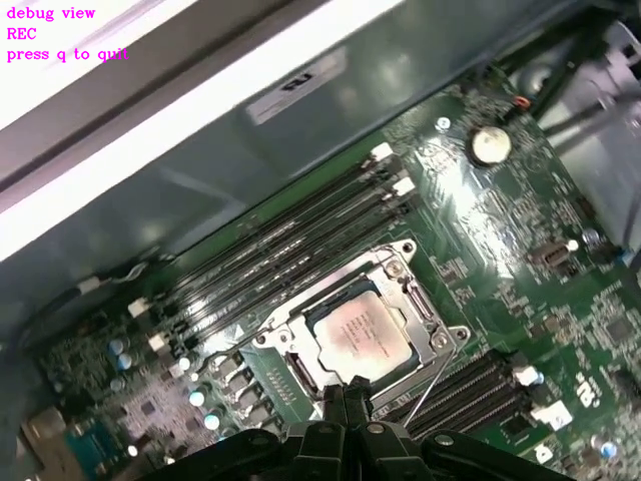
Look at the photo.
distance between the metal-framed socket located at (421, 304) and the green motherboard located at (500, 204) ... 0.07 m
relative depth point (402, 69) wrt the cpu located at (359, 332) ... -0.06 m
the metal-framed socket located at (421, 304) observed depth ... 0.21 m
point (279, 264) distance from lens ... 0.22 m
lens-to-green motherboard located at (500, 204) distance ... 0.22 m
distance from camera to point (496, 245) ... 0.22 m
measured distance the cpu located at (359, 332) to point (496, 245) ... 0.09 m
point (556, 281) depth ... 0.22 m
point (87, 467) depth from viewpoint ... 0.21 m
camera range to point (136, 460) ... 0.22 m
